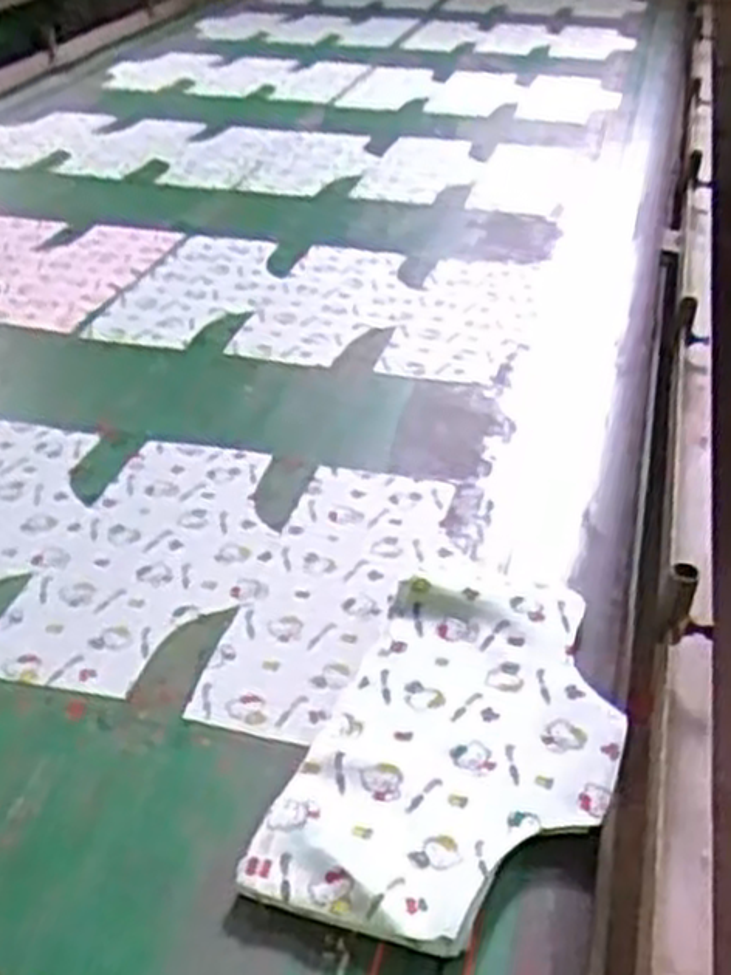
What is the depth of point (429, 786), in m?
0.728
